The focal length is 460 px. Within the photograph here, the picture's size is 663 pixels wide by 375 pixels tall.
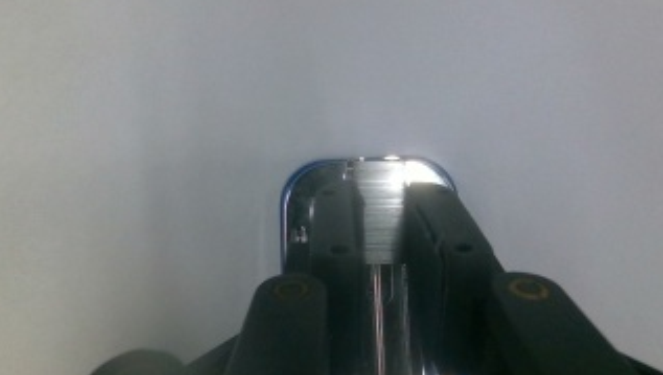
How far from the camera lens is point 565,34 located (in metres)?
0.154

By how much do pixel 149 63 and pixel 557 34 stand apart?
0.142 m

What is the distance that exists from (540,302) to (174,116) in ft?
0.431

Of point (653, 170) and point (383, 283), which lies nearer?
point (383, 283)

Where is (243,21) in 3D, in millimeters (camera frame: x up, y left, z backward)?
(59, 31, -162)

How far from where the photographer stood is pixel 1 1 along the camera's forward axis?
0.169 meters

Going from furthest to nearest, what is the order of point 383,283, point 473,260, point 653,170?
1. point 653,170
2. point 383,283
3. point 473,260

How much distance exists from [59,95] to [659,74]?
8.14 inches

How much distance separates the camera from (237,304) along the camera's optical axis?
146 millimetres

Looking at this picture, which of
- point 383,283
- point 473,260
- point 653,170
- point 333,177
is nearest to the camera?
point 473,260

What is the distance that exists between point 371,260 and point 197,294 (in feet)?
0.238

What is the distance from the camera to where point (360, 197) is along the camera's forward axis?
10.5 centimetres

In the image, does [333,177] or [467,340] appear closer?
[467,340]

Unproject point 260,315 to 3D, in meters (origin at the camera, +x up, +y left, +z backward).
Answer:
(-0.019, 0.010, -0.067)

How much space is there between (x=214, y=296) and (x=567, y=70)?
14.0 centimetres

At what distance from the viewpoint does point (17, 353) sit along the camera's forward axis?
0.148 meters

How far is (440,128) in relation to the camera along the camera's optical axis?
0.496 ft

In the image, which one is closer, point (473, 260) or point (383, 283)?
point (473, 260)

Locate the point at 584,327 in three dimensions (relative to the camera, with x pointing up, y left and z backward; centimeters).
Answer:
(-1.9, -3.5, -6.1)

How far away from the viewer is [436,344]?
79 millimetres

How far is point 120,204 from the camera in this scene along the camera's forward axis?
0.154 m

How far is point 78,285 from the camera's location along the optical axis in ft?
0.493

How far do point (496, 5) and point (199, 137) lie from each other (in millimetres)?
112
